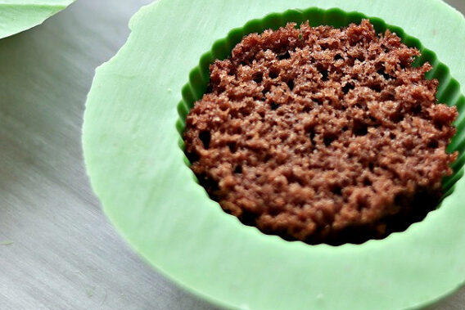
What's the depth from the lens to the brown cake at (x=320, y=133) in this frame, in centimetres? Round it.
34 centimetres.
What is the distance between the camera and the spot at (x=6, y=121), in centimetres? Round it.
37 centimetres.
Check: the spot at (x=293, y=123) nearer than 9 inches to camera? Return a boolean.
False
